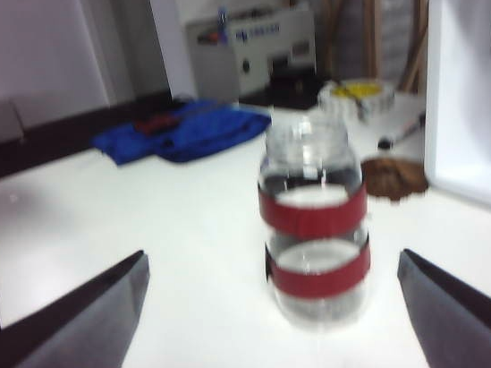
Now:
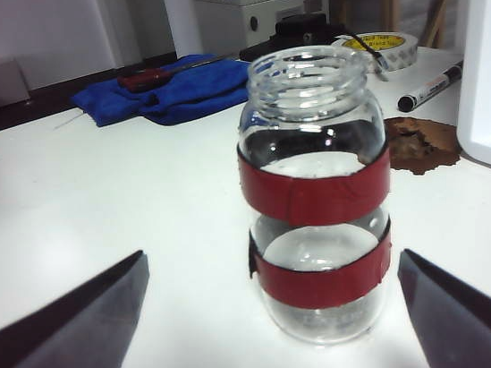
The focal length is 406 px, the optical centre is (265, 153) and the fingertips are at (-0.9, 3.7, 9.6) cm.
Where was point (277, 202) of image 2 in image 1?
[288, 223]
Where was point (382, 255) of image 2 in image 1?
[363, 260]
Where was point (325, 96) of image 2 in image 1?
[319, 149]
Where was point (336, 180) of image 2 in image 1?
[329, 207]
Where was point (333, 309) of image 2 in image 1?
[329, 302]
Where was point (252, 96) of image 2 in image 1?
[268, 150]
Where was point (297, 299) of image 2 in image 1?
[303, 294]
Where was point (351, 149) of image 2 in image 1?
[338, 185]
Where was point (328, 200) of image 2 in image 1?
[323, 220]
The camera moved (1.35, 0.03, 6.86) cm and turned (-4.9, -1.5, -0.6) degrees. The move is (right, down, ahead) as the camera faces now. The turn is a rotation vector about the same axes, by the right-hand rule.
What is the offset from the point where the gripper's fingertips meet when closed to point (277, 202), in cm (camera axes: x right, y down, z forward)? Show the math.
Match in image 1: (288, 223)
Lens distortion: small
Corrected for the turn = (288, 223) rotated by (4.9, 1.5, 0.6) degrees = (298, 188)
Parallax in x = 298 - 277 = 21 px
Pixels from centre = 298 - 265 = 33 px
Depth = (focal length * move right - pixels from centre * move ahead) / parallax = (406 * 1.35 - 33 * 6.86) / 21 = (548.1 - 226.38) / 21 = 321.72 / 21 = 15.3 cm
Right of the camera = (x - centre x) * depth / focal length = (277 - 265) * 15.3 / 406 = 0.5 cm
Down from the camera = (y - centre y) * depth / focal length = (202 - 153) * 15.3 / 406 = 1.8 cm
Offset = (right, down, depth) - fingertips = (0.5, 1.8, 15.3) - (-0.9, 3.7, 9.6) = (1.4, -1.9, 5.7) cm
Between the fingers? no
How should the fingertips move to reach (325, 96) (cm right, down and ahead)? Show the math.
Match in image 1: (319, 149)
Lens distortion: small
Corrected for the turn = (319, 149) rotated by (4.9, 1.5, 0.6) degrees = (330, 115)
Parallax in y = 115 - 96 = 19 px
Pixels from centre = 115 - 153 = -38 px
Depth = (focal length * move down - pixels from centre * move ahead) / parallax = (406 * 0.03 - (-38) * 6.86) / 19 = (12.18 - (-260.68)) / 19 = 272.86 / 19 = 14.4 cm
Right of the camera = (x - centre x) * depth / focal length = (325 - 265) * 14.4 / 406 = 2.1 cm
Down from the camera = (y - centre y) * depth / focal length = (96 - 153) * 14.4 / 406 = -2.0 cm
Offset = (right, down, depth) - fingertips = (2.1, -2.0, 14.4) - (-0.9, 3.7, 9.6) = (3.0, -5.7, 4.8) cm
Between the fingers? no
